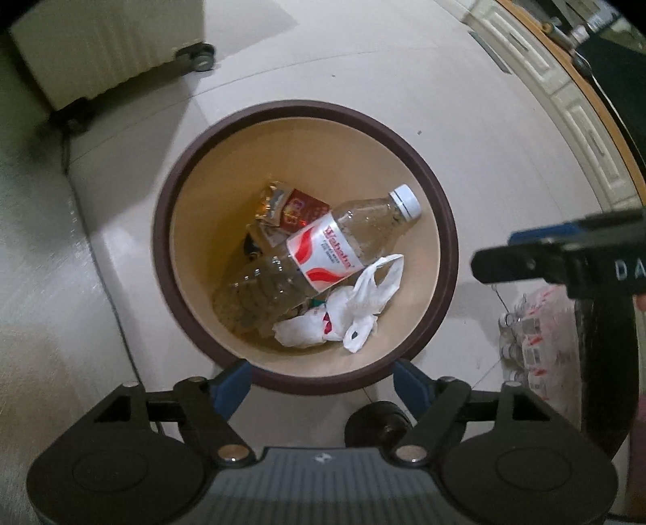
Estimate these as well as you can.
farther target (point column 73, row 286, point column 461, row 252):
point column 461, row 252
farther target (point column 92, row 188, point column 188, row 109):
point column 188, row 109
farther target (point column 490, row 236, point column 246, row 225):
point column 490, row 236
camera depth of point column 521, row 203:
62.6 cm
